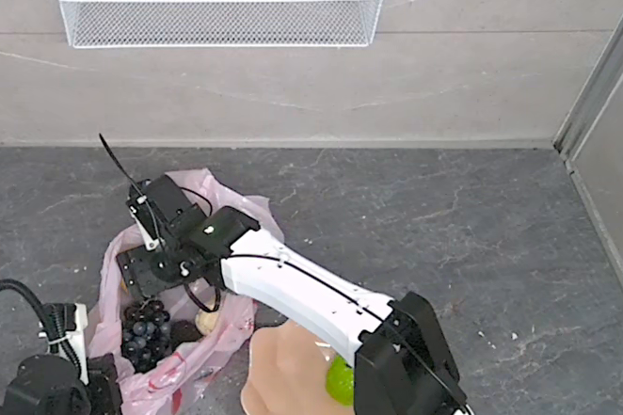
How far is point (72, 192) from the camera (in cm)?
116.7
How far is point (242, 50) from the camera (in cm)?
111.8
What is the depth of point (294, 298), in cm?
67.6
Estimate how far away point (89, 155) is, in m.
1.22
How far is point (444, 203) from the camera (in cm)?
115.4
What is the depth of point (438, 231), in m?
1.11
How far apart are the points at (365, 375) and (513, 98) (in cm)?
77.2
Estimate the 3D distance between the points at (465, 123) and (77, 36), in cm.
70.5
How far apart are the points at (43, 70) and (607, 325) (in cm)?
95.7
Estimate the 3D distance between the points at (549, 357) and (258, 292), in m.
0.52
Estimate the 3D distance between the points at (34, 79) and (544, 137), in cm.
92.0
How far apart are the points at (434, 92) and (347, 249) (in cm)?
32.5
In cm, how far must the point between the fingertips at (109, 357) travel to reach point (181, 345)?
9.2
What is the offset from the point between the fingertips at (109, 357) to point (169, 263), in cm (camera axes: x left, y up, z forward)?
-7.7, 11.9, -3.2
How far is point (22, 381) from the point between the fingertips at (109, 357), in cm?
22.9
